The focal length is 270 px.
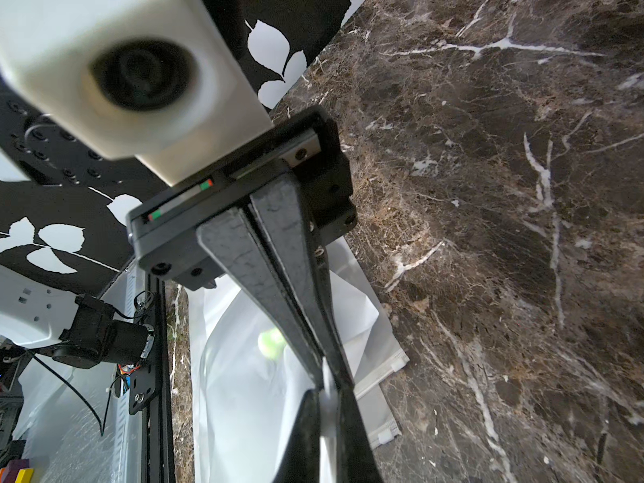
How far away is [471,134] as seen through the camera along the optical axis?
0.957ft

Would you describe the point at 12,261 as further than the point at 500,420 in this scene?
Yes

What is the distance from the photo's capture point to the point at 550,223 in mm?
219

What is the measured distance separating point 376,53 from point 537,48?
0.770ft

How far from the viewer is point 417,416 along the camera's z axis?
0.215 meters

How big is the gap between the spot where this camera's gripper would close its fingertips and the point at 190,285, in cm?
7.7

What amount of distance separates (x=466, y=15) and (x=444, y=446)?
469mm

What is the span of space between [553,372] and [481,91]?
271 mm

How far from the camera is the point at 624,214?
196 millimetres

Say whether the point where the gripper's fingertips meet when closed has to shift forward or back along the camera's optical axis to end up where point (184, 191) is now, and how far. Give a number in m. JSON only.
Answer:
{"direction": "forward", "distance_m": 0.020}

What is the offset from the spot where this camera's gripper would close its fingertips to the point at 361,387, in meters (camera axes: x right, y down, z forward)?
(0.035, 0.070, 0.149)

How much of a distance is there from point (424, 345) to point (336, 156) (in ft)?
0.592

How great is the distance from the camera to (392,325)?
0.256 meters

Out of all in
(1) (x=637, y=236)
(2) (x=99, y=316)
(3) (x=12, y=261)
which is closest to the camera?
(1) (x=637, y=236)

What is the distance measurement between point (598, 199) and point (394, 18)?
416 millimetres

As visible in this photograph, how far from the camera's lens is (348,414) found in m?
0.078

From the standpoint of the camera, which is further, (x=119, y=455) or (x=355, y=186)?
(x=119, y=455)

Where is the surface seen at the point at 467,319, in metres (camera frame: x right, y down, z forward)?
(0.121, 0.061, 0.224)

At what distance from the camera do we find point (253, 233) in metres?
0.104

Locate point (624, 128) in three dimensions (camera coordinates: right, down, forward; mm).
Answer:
(242, -84, 218)

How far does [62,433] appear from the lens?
52.4 cm

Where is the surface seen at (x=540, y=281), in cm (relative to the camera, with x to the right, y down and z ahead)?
(16.8, 2.9, 20.7)

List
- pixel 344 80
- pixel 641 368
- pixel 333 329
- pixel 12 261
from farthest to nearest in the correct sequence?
pixel 12 261
pixel 344 80
pixel 641 368
pixel 333 329

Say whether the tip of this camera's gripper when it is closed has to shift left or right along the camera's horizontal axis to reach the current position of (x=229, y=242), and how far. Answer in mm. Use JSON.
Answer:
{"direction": "left", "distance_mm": 36}

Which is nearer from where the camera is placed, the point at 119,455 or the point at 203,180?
the point at 203,180

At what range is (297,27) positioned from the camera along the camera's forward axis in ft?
1.859

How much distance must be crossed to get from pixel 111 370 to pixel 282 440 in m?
0.450
